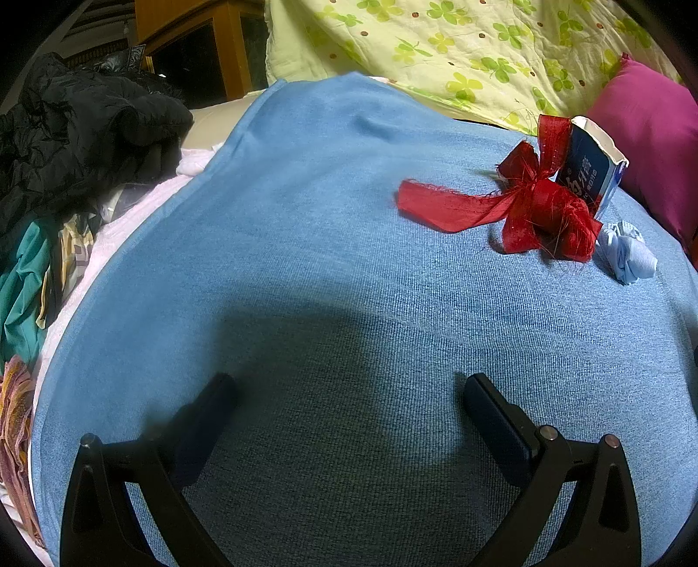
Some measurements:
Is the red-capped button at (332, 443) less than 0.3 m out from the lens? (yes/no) Not found
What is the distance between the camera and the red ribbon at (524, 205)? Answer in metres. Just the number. 0.149
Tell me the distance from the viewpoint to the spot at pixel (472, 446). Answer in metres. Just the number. 0.085
